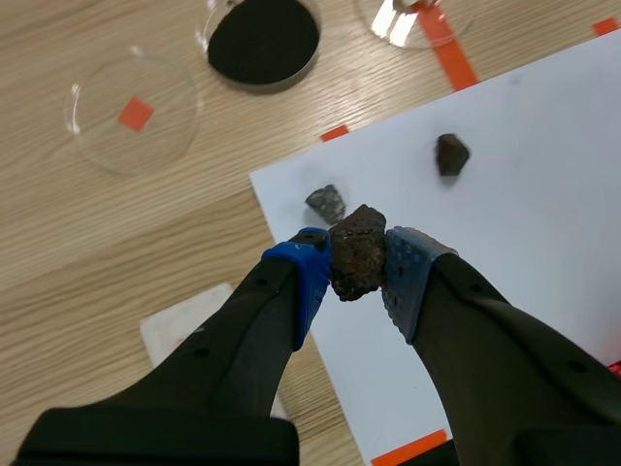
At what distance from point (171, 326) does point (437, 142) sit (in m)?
0.211

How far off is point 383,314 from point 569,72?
22.0 centimetres

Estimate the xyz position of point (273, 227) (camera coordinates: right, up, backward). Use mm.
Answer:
(-27, 8, -256)

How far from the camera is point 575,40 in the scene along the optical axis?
0.277 m

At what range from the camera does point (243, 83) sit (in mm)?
267

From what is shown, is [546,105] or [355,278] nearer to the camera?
[355,278]

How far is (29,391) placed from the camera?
0.241 m

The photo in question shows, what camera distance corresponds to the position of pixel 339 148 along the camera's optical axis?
0.263 meters

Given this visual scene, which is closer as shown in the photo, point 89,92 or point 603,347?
point 603,347

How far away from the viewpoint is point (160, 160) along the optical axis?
26.3cm

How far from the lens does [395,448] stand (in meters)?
0.235

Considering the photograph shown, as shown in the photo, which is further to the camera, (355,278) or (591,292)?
(591,292)

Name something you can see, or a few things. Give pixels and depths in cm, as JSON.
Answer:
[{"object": "white sheet", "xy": [524, 223], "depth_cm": 25.5}]

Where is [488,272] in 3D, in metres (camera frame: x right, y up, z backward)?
(0.115, -0.021, -0.251)

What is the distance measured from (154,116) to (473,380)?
0.261 meters

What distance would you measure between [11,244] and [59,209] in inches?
1.54

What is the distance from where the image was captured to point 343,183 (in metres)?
0.260

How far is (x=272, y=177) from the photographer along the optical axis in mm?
261
